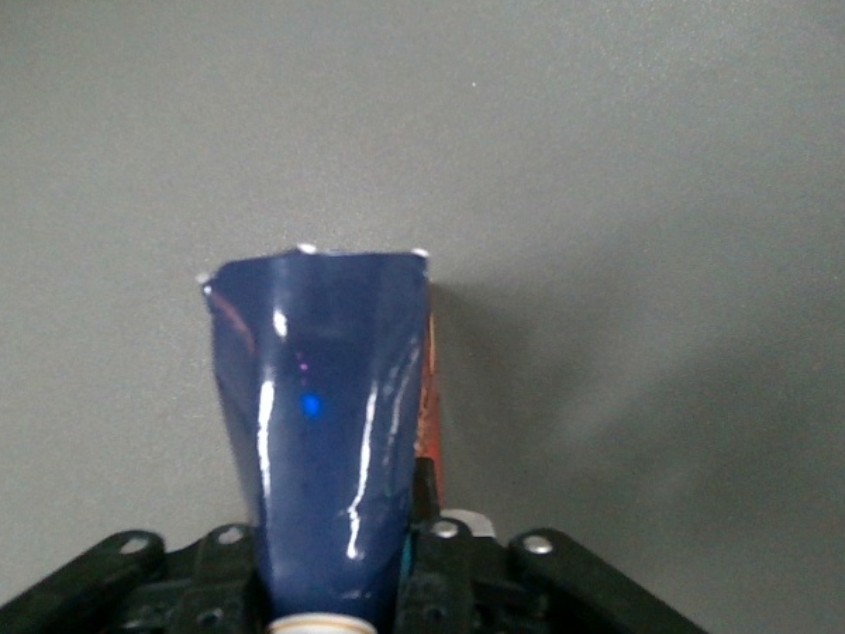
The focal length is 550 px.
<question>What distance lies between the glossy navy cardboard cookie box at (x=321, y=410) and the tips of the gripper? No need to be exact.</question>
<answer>3in.</answer>
